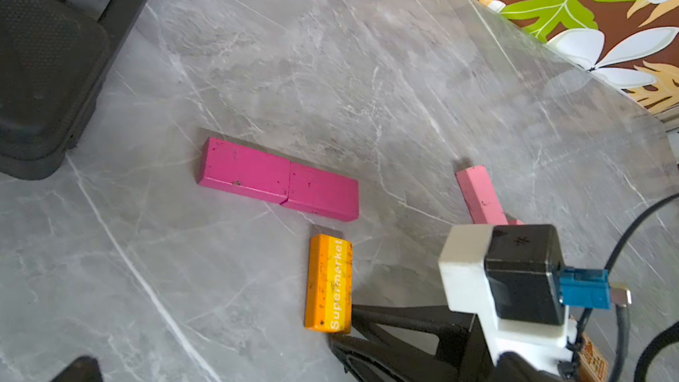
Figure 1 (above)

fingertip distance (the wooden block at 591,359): 41.2 centimeters
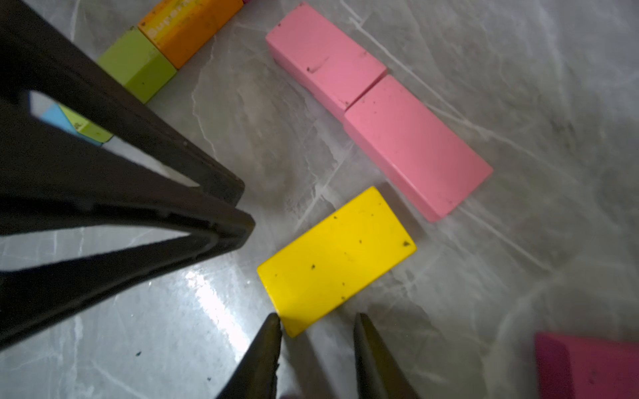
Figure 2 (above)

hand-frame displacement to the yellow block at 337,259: Right by 0.8 centimeters; up by 2.7 centimeters; forward by 0.9 centimeters
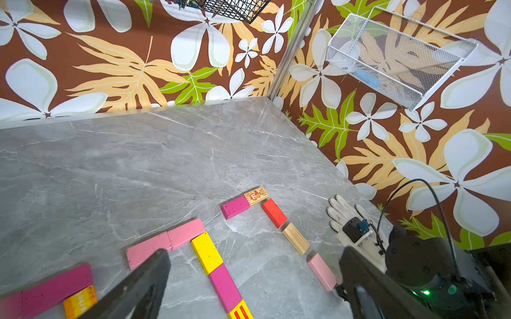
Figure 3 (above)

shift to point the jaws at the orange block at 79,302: Left by 22.1 centimeters; down by 16.8 centimeters
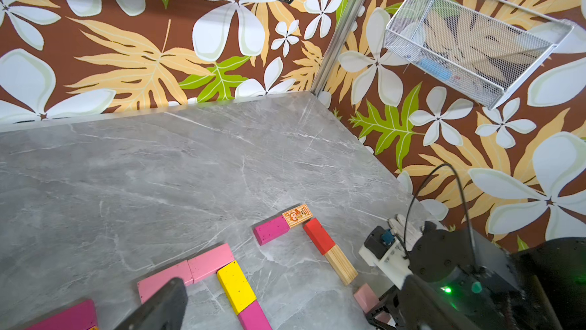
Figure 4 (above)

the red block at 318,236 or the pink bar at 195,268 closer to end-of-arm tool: The pink bar
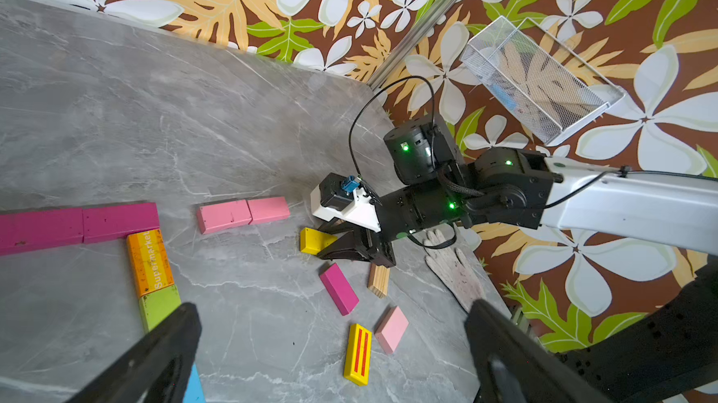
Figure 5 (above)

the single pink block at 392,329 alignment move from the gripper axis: Right by 8.8 centimeters; down by 29.7 centimeters
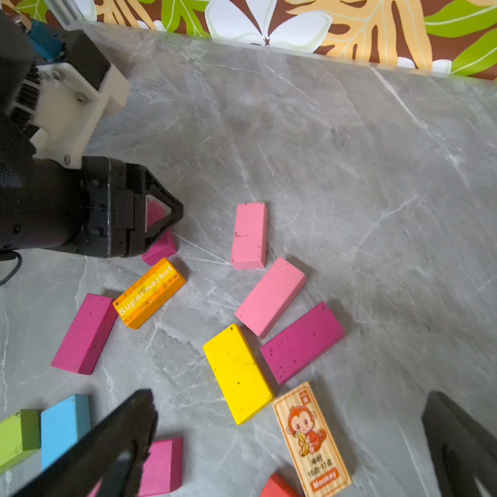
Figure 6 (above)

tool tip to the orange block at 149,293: 19.7 centimeters
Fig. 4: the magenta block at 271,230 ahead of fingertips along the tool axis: 23.9 centimeters
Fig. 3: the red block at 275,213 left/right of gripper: Right
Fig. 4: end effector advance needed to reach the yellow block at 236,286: 14.8 centimeters
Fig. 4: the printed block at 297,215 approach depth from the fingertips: 28.2 centimeters
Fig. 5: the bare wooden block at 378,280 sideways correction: Right by 7.6 centimeters
